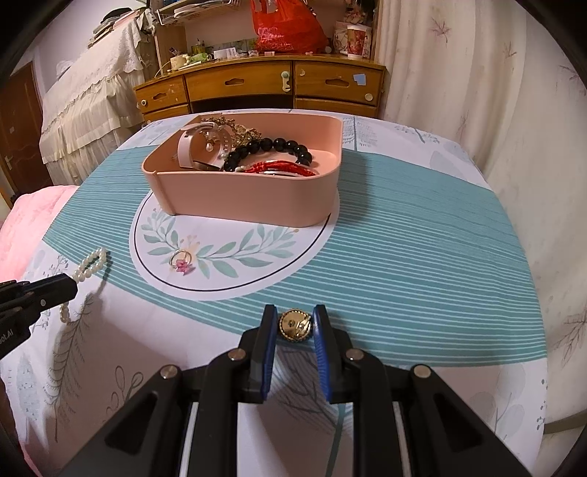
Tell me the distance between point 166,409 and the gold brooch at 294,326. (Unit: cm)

Estimated: 8.3 cm.

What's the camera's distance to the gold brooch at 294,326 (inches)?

That's 4.7 in.

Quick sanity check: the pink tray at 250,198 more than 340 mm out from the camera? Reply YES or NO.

NO.

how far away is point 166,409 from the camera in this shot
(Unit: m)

Roughly 0.046 m.

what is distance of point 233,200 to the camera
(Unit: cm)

The camera is 16.0 cm from point 233,200.

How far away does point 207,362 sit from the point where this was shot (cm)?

11.4 cm or so.

